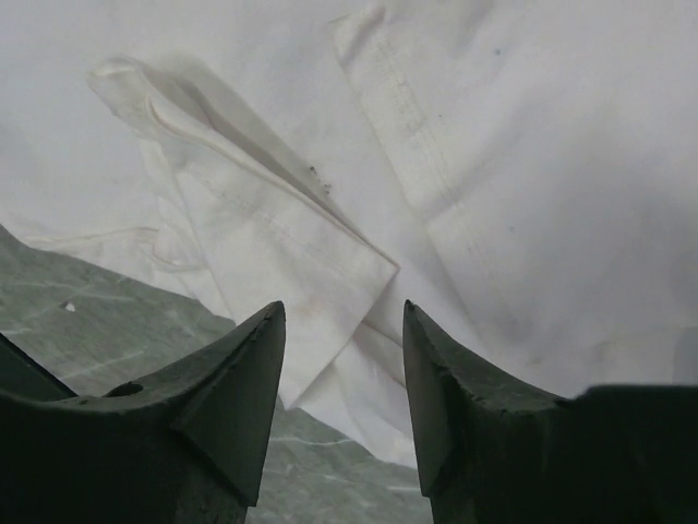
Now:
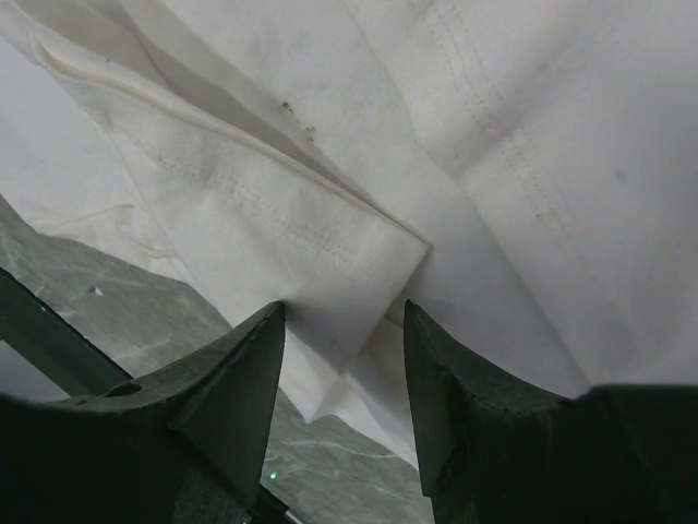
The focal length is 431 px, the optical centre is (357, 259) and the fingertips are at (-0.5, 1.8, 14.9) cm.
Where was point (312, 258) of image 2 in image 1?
[320, 272]
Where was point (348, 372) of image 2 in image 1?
[329, 367]
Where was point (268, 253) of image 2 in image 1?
[288, 268]
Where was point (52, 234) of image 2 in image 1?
[48, 249]
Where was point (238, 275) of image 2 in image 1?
[258, 284]
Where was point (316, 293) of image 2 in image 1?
[318, 298]
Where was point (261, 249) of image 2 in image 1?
[283, 264]
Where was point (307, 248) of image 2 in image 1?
[317, 265]
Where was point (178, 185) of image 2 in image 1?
[229, 214]
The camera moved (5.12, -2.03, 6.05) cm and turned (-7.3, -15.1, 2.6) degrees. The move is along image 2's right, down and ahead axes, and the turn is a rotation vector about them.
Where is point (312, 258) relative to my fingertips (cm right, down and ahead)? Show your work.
Match in image 1: (320, 272)
Lens distortion: small
Without the rotation = (320, 272) rotated by (7.3, 15.1, -2.6) degrees = (434, 216)
Disparity in x = 434 - 312 = 122 px
Pixels from centre = 434 - 357 = 77 px
Depth = (focal length × move right - pixels from centre × move ahead) / disparity = (431 × 5.12 - 77 × 6.05) / 122 = (2206.72 - 465.85) / 122 = 1740.87 / 122 = 14.3 cm
Right of the camera = (x - centre x) × depth / focal length = (312 - 357) × 14.3 / 431 = -1.5 cm
Down from the camera = (y - centre y) × depth / focal length = (258 - 259) × 14.3 / 431 = 0.0 cm
From the fingertips = (right, down, depth) - fingertips = (-1.5, 0.0, 14.3) - (-0.5, 1.8, 14.9) = (-1.0, -1.8, -0.6) cm
Would the fingertips close on that exact spot? maybe
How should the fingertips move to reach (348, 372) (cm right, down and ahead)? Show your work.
Match in image 1: (329, 367)
Lens distortion: small
Without the rotation = (329, 367) rotated by (7.3, 15.1, -2.6) degrees = (447, 310)
Disparity in x = 447 - 348 = 99 px
Pixels from centre = 447 - 357 = 90 px
Depth = (focal length × move right - pixels from centre × move ahead) / disparity = (431 × 5.12 - 90 × 6.05) / 99 = (2206.72 - 544.5) / 99 = 1662.22 / 99 = 16.8 cm
Right of the camera = (x - centre x) × depth / focal length = (348 - 357) × 16.8 / 431 = -0.4 cm
Down from the camera = (y - centre y) × depth / focal length = (372 - 259) × 16.8 / 431 = 4.4 cm
From the fingertips = (right, down, depth) - fingertips = (-0.4, 4.4, 16.8) - (-0.5, 1.8, 14.9) = (0.1, 2.6, 1.9) cm
Would the fingertips close on that exact spot? no
